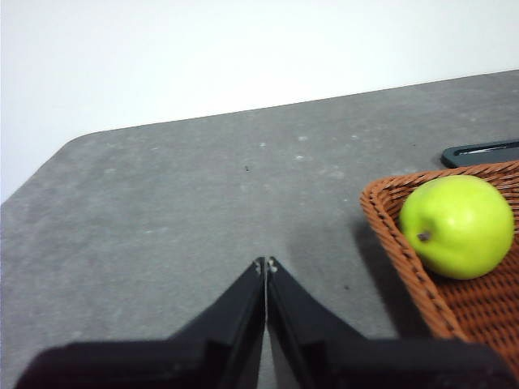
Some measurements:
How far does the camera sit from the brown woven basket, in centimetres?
24.7 cm
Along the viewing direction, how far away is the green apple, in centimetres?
23.4 cm
